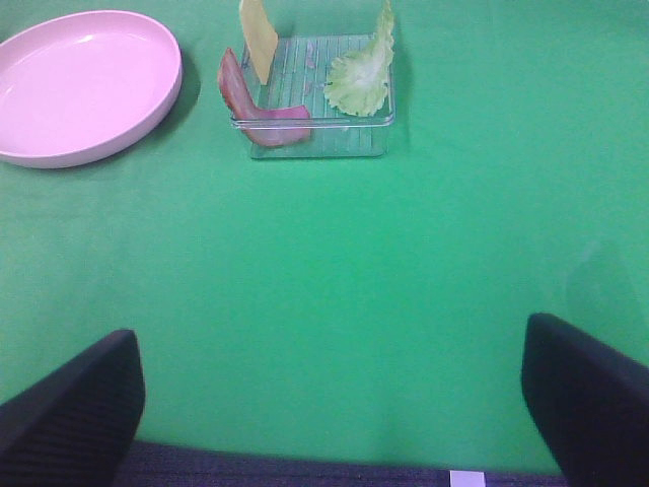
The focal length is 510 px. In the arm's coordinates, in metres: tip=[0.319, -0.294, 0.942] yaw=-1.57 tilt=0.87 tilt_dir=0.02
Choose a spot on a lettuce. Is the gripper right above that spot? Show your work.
Lettuce: at (357, 78)
Going straight down, the gripper lands at: (324, 449)
Gap right in the picture ≈ 0.035 m
Gap up in the picture ≈ 0.330 m
Picture right, in the arm's axes = (cos(yaw), sin(yaw)) = (cos(-1.57), sin(-1.57)) = (0.001, -1.000)
Picture up, in the arm's axes = (-sin(yaw), cos(yaw)) = (1.000, 0.001)
Move = gap right × picture right + gap up × picture up = 0.035 × (0.001, -1.000) + 0.330 × (1.000, 0.001) = (0.330, -0.035) m
New position = tip + move = (0.319, -0.294) + (0.330, -0.035) = (0.649, -0.329) m
Distance to move = √(0.330² + (-0.035)²) = 0.332 m
Lined up (within 0.02 m)? 0.332 ≥ 0.02, so no
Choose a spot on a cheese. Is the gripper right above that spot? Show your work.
Cheese: at (260, 35)
Going straight down, the gripper lands at: (324, 449)
Gap right in the picture ≈ -0.059 m
Gap up in the picture ≈ 0.367 m
Picture right, in the arm's axes = (cos(yaw), sin(yaw)) = (cos(-1.57), sin(-1.57)) = (0.001, -1.000)
Picture up, in the arm's axes = (-sin(yaw), cos(yaw)) = (1.000, 0.001)
Move = gap right × picture right + gap up × picture up = -0.059 × (0.001, -1.000) + 0.367 × (1.000, 0.001) = (0.367, 0.059) m
New position = tip + move = (0.319, -0.294) + (0.367, 0.059) = (0.686, -0.235) m
Distance to move = √(0.367² + 0.059²) = 0.372 m
Lined up (within 0.02 m)? 0.372 ≥ 0.02, so no
